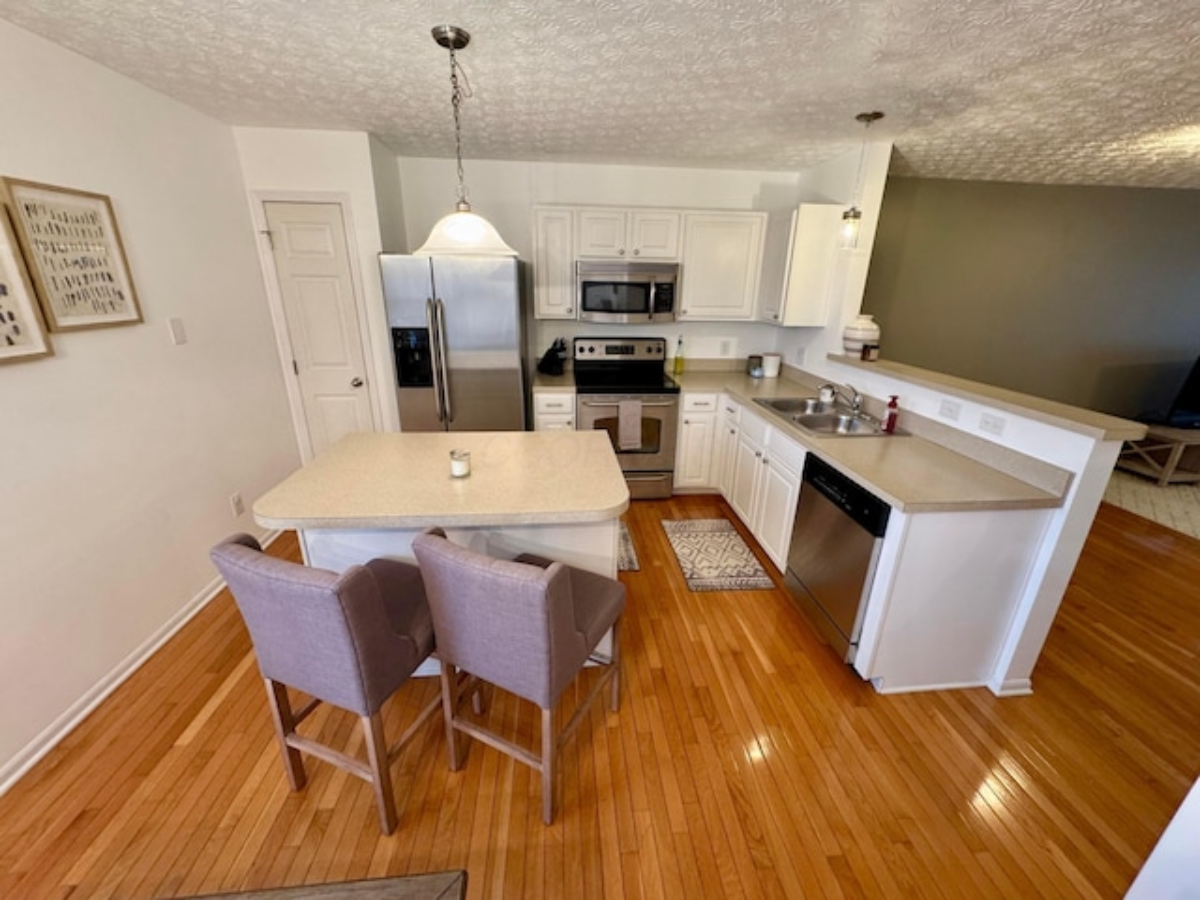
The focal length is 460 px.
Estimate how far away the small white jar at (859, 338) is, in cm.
283.8
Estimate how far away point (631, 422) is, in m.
3.436
